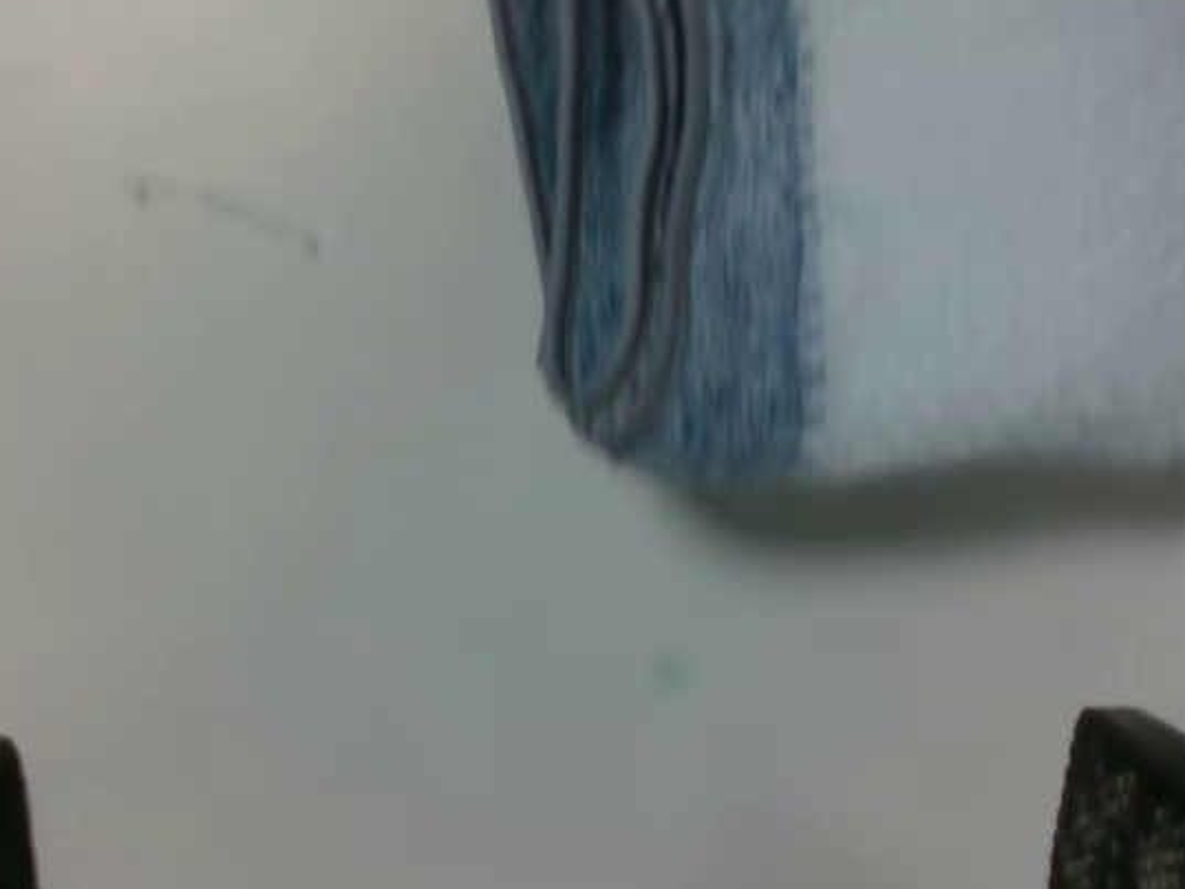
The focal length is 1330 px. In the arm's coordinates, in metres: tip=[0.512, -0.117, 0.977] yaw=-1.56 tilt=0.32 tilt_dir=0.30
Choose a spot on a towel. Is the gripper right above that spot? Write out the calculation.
Towel: at (863, 199)
Spot straight below the gripper: (591, 521)
Error right in the picture ≈ 0.060 m
Error up in the picture ≈ 0.077 m
Picture right, in the arm's axes = (cos(yaw), sin(yaw)) = (cos(-1.56), sin(-1.56)) = (0.011, -1.000)
Picture up, in the arm's axes = (-sin(yaw), cos(yaw)) = (1.000, 0.011)
Move = error right × picture right + error up × picture up = 0.060 × (0.011, -1.000) + 0.077 × (1.000, 0.011) = (0.078, -0.059) m
New position = tip + move = (0.512, -0.117) + (0.078, -0.059) = (0.590, -0.176) m
Distance to move = √(0.078² + (-0.059)²) = 0.098 m
Lined up (within 0.02 m)? 0.098 ≥ 0.02, so no
